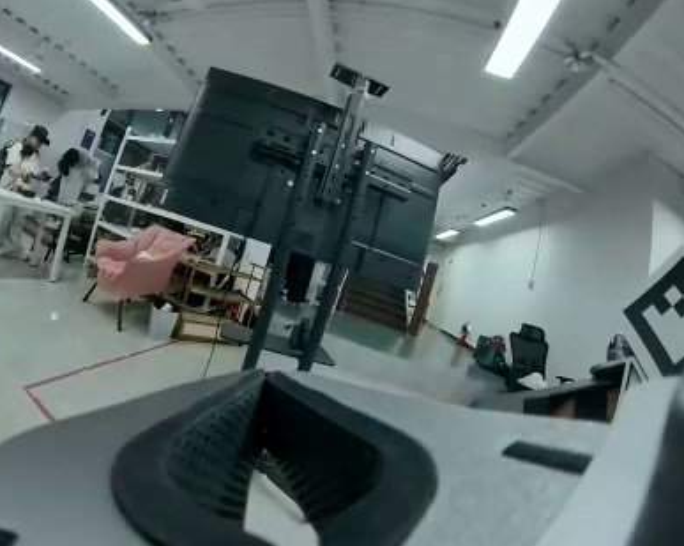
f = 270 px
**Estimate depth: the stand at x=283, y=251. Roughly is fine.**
About 90 cm.

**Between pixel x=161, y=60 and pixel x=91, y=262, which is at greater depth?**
Pixel x=91, y=262.

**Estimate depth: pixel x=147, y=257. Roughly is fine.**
About 196 cm.

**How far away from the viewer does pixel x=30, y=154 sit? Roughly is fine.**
About 136 cm.

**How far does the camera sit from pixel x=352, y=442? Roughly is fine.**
About 7 cm.

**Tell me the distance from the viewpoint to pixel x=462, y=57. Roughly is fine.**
About 186 cm.

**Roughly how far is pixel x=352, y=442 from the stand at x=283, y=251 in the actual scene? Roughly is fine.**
About 86 cm.

